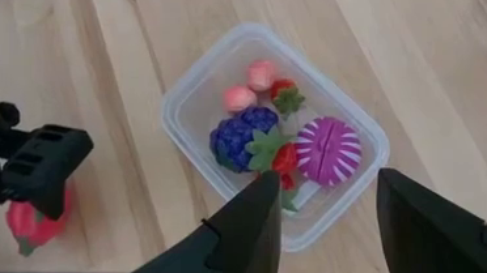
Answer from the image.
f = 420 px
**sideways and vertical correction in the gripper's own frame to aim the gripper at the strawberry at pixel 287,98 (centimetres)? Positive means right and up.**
(-1.1, -6.3)

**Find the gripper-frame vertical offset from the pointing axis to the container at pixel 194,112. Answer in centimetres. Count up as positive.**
-8.5

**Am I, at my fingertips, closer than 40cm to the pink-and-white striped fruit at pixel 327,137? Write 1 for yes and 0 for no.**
1

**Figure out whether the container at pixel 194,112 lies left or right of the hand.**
left

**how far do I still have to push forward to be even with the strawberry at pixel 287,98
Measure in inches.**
10.3

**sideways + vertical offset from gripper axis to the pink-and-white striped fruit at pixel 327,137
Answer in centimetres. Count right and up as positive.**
(2.0, -7.7)

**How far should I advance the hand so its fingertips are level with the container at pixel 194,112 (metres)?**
0.284

